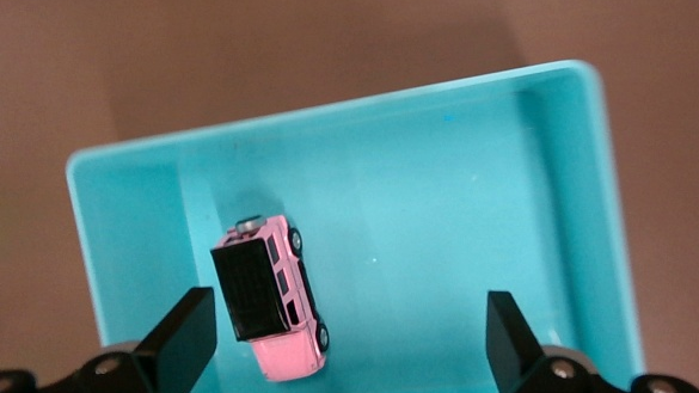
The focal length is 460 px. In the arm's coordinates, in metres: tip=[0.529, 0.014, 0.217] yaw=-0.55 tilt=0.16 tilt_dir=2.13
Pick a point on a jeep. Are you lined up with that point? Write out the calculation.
Jeep: pixel (275, 298)
Spot straight below the gripper: (401, 204)
Error right in the image ≈ -0.080 m
Error up in the image ≈ -0.056 m
Image right, in the arm's axes = (cos(yaw), sin(yaw)) = (cos(-0.55), sin(-0.55)) = (0.853, -0.523)
Image up, in the arm's axes = (-sin(yaw), cos(yaw)) = (0.523, 0.853)
Move = error right · image right + error up · image up = -0.080 · (0.853, -0.523) + (-0.056) · (0.523, 0.853) = (-0.098, -0.006) m
Target = tip + move = (0.529, 0.014) + (-0.098, -0.006) = (0.431, 0.008) m
Length of the move = √((-0.098)² + (-0.006)²) = 0.098 m
Lined up (within 0.02 m)? 0.098 ≥ 0.02, so no
